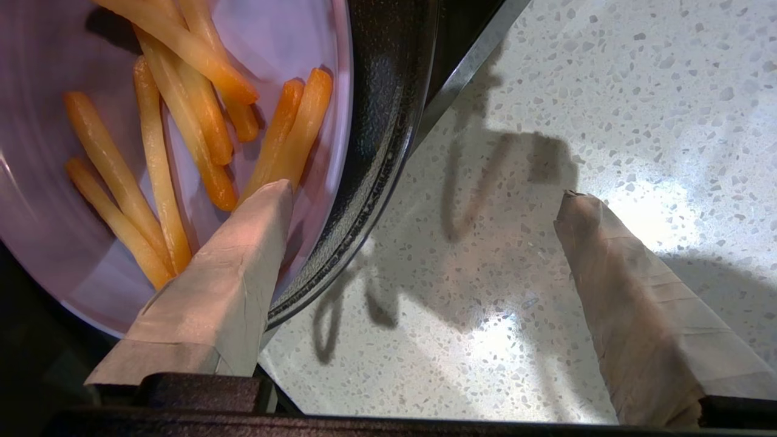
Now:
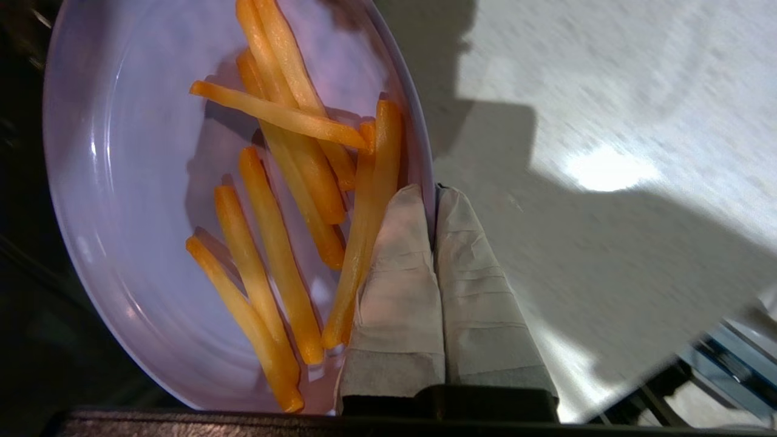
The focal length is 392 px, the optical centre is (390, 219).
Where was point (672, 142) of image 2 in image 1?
out of view
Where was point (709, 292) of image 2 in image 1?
out of view
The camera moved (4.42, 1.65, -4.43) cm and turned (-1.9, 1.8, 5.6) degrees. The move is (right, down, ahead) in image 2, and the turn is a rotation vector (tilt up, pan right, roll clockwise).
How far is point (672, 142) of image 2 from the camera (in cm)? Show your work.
Match in image 1: out of view, so can't triangulate
Estimated depth ~ 18.9 cm
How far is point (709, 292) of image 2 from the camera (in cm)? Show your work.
Match in image 1: out of view, so can't triangulate
Estimated depth ~ 20.3 cm
